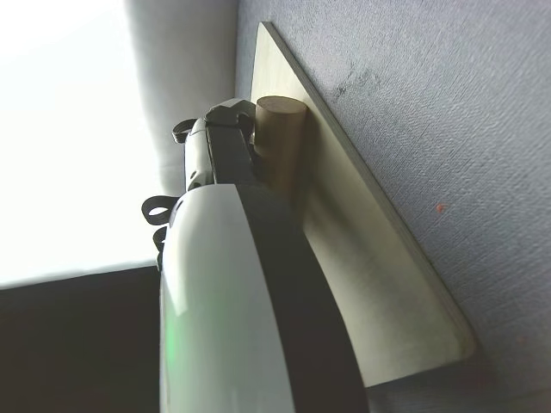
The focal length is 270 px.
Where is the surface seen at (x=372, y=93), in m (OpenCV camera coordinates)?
(0.035, -0.054, 0.107)

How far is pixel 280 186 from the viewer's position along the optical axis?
0.156 m

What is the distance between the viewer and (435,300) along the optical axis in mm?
89

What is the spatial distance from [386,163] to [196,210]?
0.246 feet

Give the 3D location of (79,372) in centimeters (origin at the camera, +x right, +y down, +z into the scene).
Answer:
(-39.4, 27.4, 49.8)

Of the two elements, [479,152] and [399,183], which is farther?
[399,183]

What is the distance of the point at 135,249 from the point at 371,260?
0.491m

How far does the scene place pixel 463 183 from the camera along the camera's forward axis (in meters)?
0.079

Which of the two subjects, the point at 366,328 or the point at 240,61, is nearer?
the point at 366,328

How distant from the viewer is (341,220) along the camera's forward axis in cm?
13.4

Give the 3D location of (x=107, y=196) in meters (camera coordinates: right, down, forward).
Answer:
(-0.263, -0.048, 0.392)

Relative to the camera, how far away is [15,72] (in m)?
0.253

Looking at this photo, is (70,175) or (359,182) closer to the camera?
(359,182)

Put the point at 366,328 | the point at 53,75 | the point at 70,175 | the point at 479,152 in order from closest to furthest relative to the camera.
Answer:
the point at 479,152 → the point at 366,328 → the point at 53,75 → the point at 70,175

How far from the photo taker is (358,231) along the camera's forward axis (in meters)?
0.122

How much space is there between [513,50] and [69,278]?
67.2 centimetres

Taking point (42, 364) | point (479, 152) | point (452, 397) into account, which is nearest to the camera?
point (479, 152)

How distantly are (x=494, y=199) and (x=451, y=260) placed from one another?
2.4 cm

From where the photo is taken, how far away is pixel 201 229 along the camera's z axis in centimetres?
6.9

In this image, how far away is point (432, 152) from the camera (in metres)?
0.087

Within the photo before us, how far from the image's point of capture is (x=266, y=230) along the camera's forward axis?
71 millimetres

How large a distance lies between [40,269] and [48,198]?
0.198m

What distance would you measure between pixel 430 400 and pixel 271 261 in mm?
94
